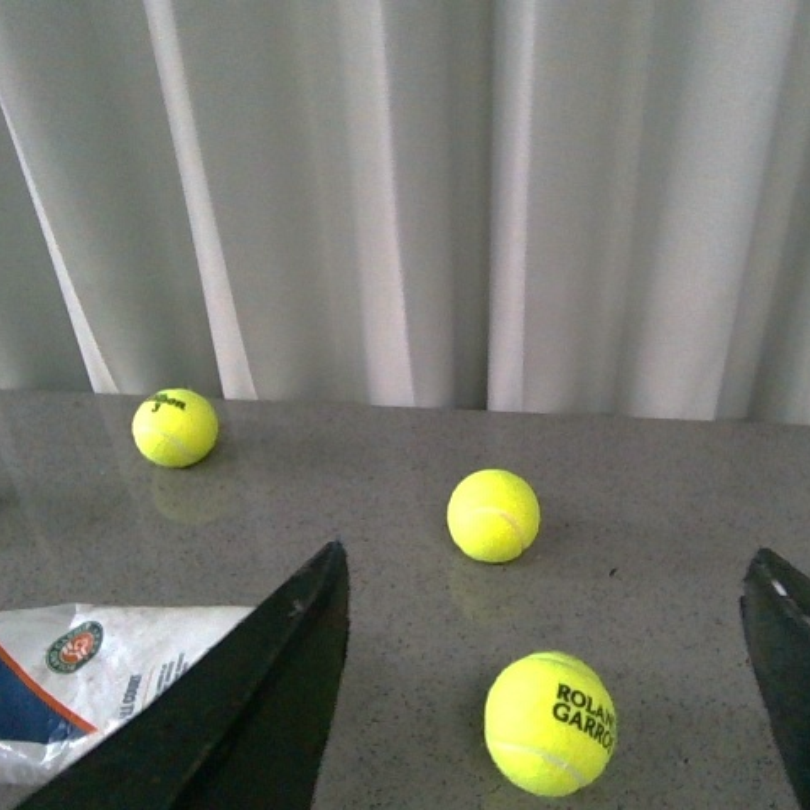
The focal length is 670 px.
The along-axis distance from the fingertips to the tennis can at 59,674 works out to 16 cm.
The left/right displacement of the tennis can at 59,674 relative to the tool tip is 23 cm to the left.
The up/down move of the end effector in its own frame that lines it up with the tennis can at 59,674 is 22 cm down.
